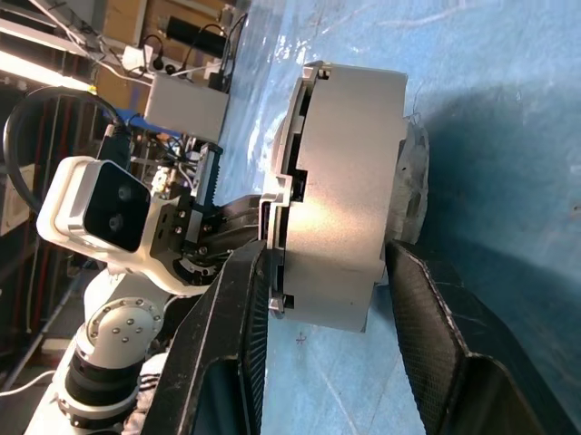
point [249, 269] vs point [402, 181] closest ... point [249, 269]
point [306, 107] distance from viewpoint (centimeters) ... 11
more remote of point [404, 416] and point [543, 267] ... point [404, 416]
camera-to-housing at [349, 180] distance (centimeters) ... 9
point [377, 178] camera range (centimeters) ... 9
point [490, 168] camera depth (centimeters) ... 11
